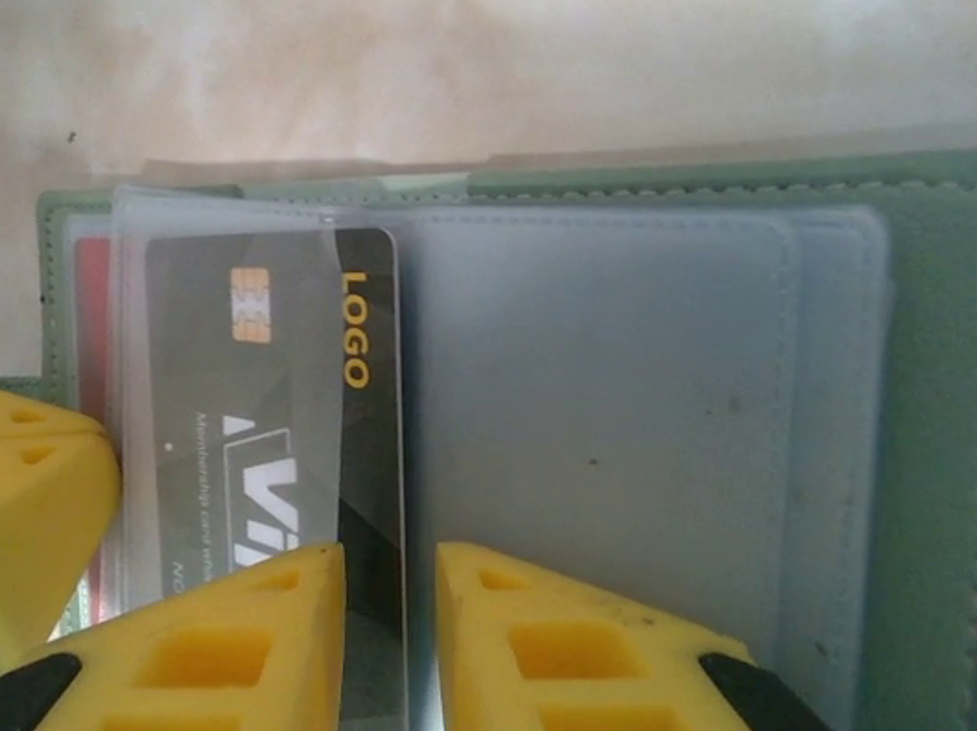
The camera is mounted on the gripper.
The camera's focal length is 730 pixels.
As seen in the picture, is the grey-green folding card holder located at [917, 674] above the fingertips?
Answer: No.
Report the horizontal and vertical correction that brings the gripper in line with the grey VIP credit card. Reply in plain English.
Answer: 1.7 cm to the left and 2.3 cm up in the tool frame.
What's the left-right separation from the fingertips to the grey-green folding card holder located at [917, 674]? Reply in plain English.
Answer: My estimate is 5.0 cm to the right.
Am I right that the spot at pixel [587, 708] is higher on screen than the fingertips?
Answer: No.
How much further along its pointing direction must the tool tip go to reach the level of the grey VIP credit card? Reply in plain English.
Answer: The grey VIP credit card is 2.6 cm ahead.
